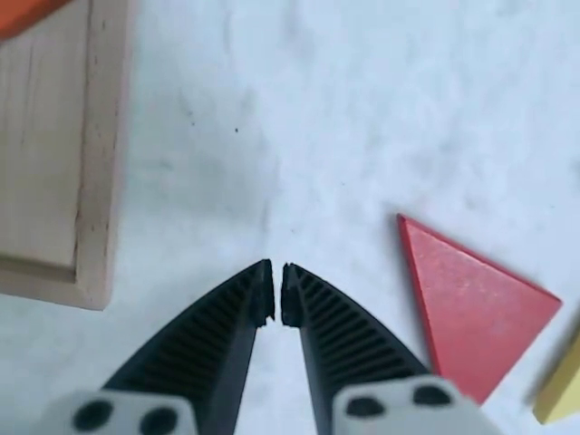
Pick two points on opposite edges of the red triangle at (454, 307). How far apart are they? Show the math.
Physical span ~ 4.1 cm
Opposite edges: (430, 354), (481, 257)
Apparent span = sqrt((481 - 430)**2 + (354 - 257)**2) = 110 px
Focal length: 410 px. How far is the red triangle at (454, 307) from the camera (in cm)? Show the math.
Depth = focal length * physical span / apparent span = 410 * 4.1 / 110 = 15.3 cm
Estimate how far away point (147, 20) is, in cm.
12.4
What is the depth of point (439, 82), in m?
0.13
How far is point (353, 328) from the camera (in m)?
0.10
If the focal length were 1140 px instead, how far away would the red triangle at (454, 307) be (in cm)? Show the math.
Depth = focal length * physical span / apparent span = 1140 * 4.1 / 110 = 42.5 cm
